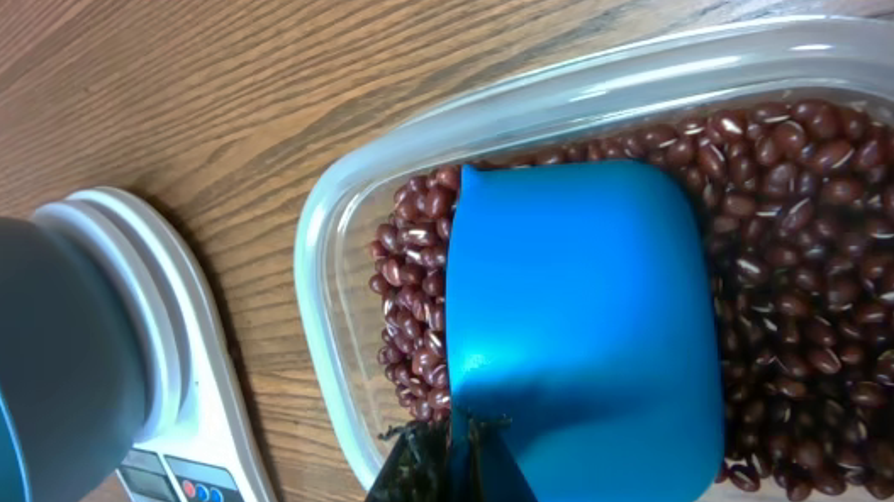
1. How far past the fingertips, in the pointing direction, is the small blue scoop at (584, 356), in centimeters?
~1.7 cm.
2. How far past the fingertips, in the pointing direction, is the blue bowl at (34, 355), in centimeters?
~11.1 cm.
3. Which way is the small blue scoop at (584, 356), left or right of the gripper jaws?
Right.
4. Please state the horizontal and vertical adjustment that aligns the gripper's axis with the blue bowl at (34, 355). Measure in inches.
Left: 6.9 in, then down: 2.4 in.
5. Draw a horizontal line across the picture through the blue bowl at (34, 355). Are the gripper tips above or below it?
Below.
